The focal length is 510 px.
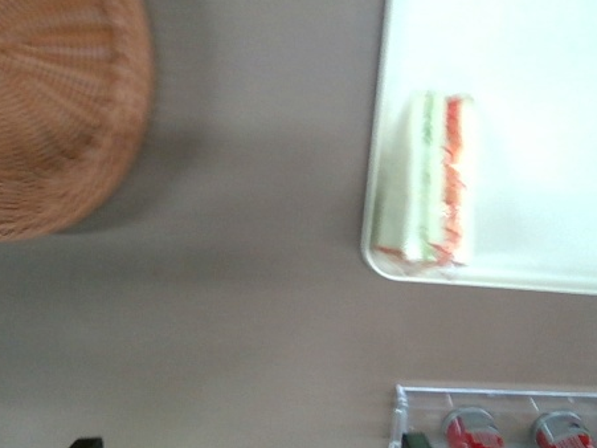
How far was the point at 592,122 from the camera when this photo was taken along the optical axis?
1.357 ft

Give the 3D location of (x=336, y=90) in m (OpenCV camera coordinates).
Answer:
(0.032, -0.109, 0.425)

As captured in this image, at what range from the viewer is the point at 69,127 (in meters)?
0.43

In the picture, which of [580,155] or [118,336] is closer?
[580,155]

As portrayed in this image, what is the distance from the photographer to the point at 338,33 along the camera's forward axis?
412 mm

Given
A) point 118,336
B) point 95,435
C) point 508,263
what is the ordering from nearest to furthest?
point 508,263, point 118,336, point 95,435

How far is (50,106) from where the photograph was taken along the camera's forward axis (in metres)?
0.43

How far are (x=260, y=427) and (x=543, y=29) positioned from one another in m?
0.45

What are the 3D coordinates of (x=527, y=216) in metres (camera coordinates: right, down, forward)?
(0.201, -0.006, 0.440)

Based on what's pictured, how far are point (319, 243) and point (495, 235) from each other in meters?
0.16

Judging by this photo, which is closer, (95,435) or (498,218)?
(498,218)

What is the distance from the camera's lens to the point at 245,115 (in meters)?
0.44

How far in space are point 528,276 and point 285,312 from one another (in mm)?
228

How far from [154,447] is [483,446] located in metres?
0.34

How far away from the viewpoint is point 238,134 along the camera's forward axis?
0.44 metres

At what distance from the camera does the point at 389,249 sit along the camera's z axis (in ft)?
1.49

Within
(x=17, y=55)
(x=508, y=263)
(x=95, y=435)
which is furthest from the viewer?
(x=95, y=435)

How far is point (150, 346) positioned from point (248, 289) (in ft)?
0.39

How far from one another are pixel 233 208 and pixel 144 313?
139 millimetres

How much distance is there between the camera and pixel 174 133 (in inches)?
17.47

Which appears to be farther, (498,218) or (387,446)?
(387,446)

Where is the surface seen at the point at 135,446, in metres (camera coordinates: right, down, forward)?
(-0.173, 0.236, 0.546)

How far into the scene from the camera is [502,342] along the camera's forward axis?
48.1 centimetres
